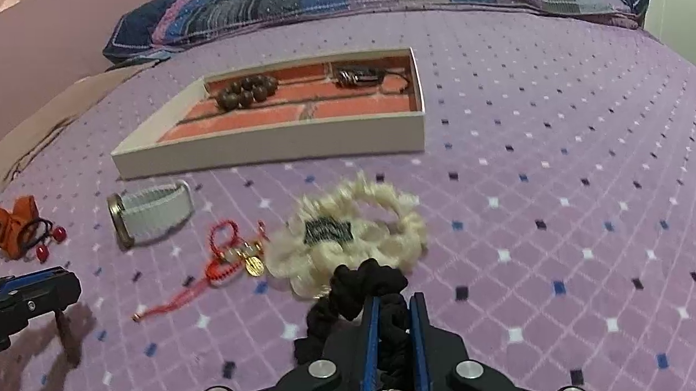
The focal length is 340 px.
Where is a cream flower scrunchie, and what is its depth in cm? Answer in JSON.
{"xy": [293, 256], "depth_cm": 17.5}
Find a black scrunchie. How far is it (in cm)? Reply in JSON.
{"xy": [382, 281], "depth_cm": 12.2}
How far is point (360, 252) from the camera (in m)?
0.165
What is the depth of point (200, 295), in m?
0.172
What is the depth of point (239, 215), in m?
0.226
